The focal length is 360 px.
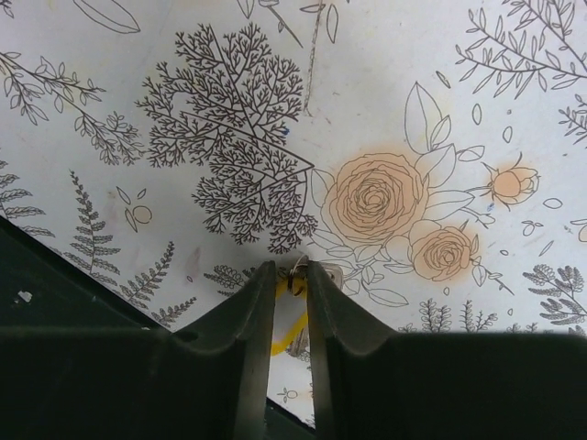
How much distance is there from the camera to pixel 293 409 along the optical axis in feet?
0.634

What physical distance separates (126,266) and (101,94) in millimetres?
67

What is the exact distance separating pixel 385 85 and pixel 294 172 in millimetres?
44

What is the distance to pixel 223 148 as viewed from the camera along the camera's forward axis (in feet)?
0.424

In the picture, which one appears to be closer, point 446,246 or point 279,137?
point 279,137

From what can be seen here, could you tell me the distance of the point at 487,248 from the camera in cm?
15.6

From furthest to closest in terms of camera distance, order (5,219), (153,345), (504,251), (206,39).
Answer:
(504,251)
(5,219)
(206,39)
(153,345)

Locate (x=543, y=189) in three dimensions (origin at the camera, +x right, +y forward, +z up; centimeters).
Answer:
(10.1, 14.5, 1.4)

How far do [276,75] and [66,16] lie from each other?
0.216ft

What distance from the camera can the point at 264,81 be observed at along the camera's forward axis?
0.120 metres

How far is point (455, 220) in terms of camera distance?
0.149m

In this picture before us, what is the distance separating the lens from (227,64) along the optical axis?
117 millimetres

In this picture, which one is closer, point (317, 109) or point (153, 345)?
point (153, 345)

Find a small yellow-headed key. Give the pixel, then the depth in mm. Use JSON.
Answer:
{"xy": [292, 330], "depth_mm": 168}

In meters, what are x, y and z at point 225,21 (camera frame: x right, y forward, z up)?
(-0.021, 0.112, 0.063)

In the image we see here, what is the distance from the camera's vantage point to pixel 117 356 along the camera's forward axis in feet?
0.106

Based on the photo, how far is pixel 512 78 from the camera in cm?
12.5

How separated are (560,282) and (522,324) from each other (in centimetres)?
2.7
